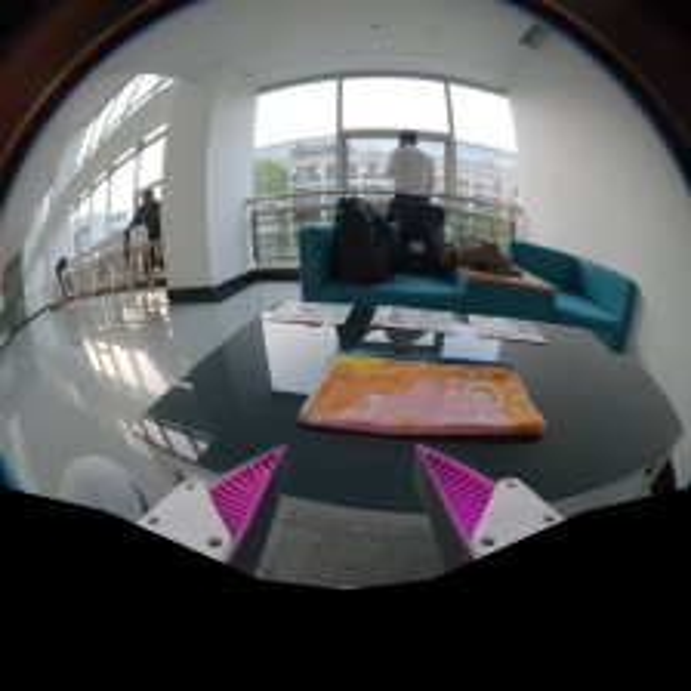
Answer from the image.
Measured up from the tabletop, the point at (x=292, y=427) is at 0.0 inches.
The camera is 9.9 inches above the tabletop.
